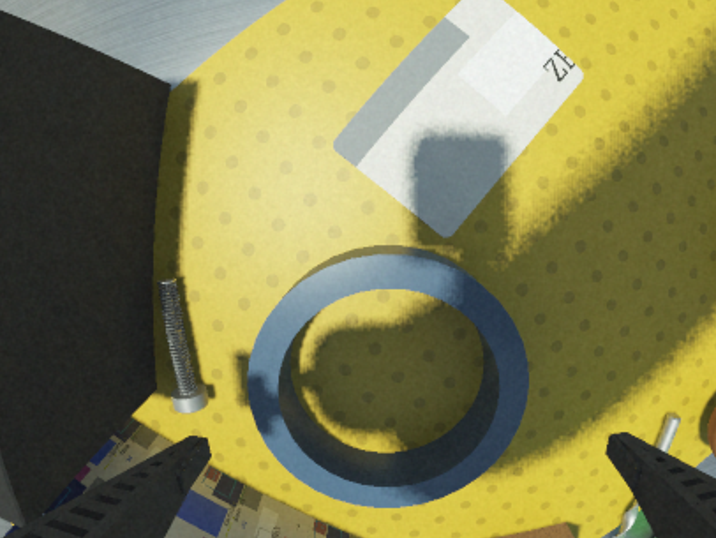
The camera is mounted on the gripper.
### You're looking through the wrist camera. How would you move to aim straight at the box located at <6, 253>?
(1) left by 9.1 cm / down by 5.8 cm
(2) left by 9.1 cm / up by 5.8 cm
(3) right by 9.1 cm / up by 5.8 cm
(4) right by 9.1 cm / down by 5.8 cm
(2)

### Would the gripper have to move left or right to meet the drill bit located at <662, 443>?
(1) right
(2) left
(1)

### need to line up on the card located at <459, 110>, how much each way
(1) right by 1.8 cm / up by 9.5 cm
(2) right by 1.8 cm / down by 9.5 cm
(1)

